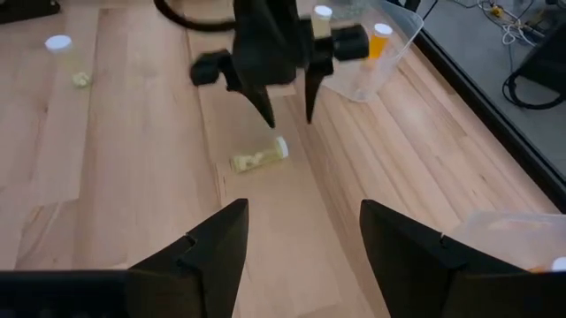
How far would the fingers have to move in a straight line to touch the small pale bottle at (59, 42)? No need to be exact. Say it as you would aloud. thirty-nine centimetres
How far would the fingers have to move in a straight line to touch the round white cap at (384, 30)? No need to be exact. Say it as you would aloud. thirty-eight centimetres
